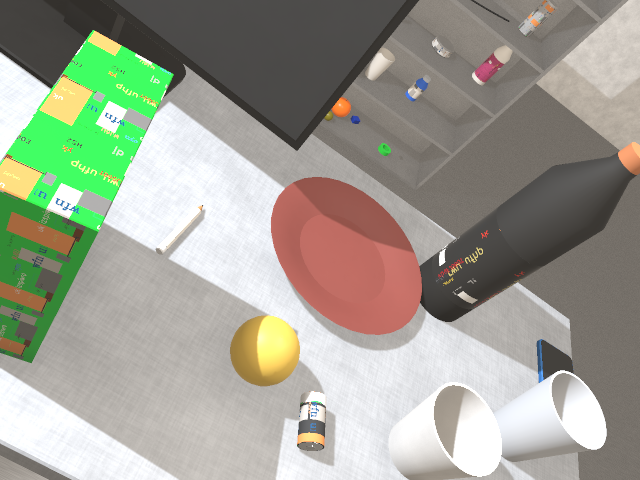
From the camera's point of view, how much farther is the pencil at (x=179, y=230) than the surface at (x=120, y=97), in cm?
It's 21.4 cm farther away.
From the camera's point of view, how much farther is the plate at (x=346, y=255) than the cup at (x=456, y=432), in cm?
It's 10.5 cm farther away.
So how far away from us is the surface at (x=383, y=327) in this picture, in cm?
The depth is 67.6 cm.
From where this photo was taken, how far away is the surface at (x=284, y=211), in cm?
It's about 69.2 cm away.
